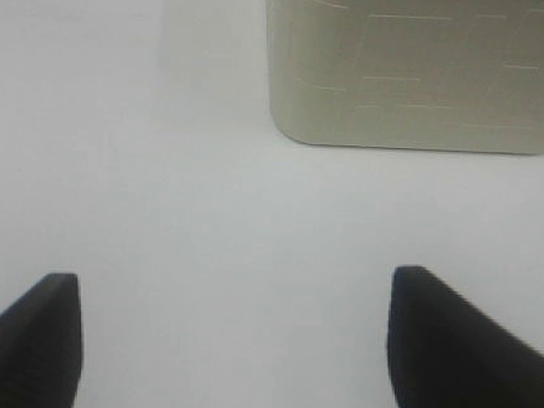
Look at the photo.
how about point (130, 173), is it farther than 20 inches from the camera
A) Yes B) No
B
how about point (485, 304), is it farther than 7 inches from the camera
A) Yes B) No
A
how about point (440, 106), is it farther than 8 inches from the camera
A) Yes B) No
A
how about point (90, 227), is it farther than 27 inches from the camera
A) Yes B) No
B
